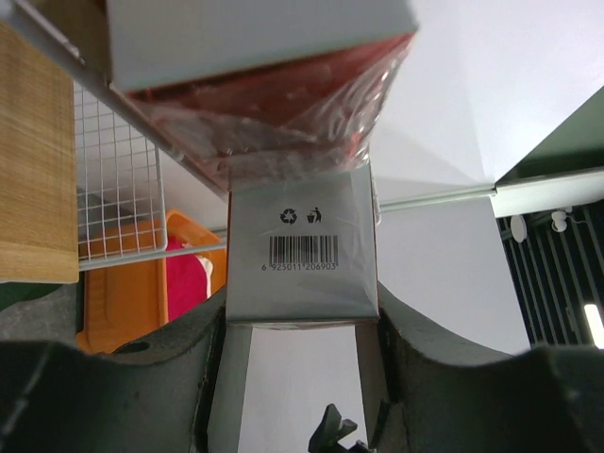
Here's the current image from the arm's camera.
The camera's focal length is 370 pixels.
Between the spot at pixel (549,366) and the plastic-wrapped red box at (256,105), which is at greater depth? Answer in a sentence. Between the spot at pixel (549,366) and the plastic-wrapped red box at (256,105), the one lying at greater depth is the plastic-wrapped red box at (256,105).
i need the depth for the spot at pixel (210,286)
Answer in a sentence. The range from the camera to the spot at pixel (210,286) is 0.960 m.
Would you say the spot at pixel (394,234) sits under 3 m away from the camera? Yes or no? yes
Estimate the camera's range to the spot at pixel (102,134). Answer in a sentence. Relative to the camera, the spot at pixel (102,134) sits at a depth of 0.530 m.
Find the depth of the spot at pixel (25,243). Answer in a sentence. Looking through the camera, the spot at pixel (25,243) is about 0.230 m away.
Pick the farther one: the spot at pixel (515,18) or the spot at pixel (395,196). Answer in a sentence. Of the two, the spot at pixel (515,18) and the spot at pixel (395,196), the farther is the spot at pixel (395,196).
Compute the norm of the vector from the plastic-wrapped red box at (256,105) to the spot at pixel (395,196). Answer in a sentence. The segment joining the plastic-wrapped red box at (256,105) and the spot at pixel (395,196) has a length of 1.008 m.
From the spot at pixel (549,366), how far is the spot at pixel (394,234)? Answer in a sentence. The actual distance between the spot at pixel (549,366) and the spot at pixel (394,234) is close to 1.065 m.
